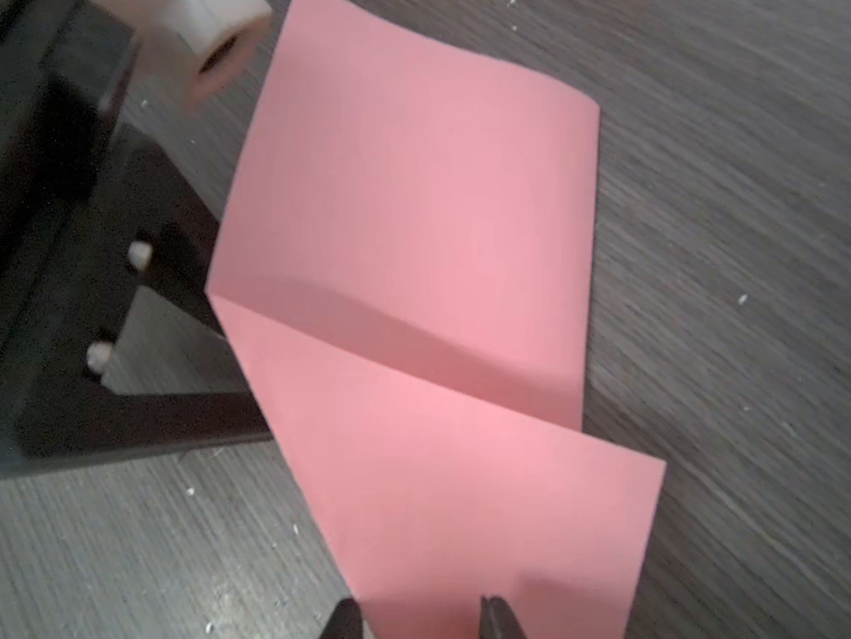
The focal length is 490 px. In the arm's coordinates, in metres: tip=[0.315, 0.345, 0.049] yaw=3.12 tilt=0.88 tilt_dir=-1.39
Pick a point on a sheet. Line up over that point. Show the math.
Sheet: pixel (419, 196)
Where the gripper would land: (430, 614)
Error right in the image ≈ -0.005 m
Error up in the image ≈ 0.108 m
Image right, in the arm's axes = (cos(yaw), sin(yaw)) = (cos(3.12), sin(3.12)) = (-1.000, 0.022)
Image up, in the arm's axes = (-sin(yaw), cos(yaw)) = (-0.022, -1.000)
Move = error right × image right + error up × image up = -0.005 × (-1.000, 0.022) + 0.108 × (-0.022, -1.000) = (0.003, -0.108) m
Target = tip + move = (0.315, 0.345) + (0.003, -0.108) = (0.318, 0.237) m
Distance to move = √(0.003² + (-0.108)²) = 0.108 m
Lined up before moving (within 0.02 m)? 0.108 ≥ 0.02, so no
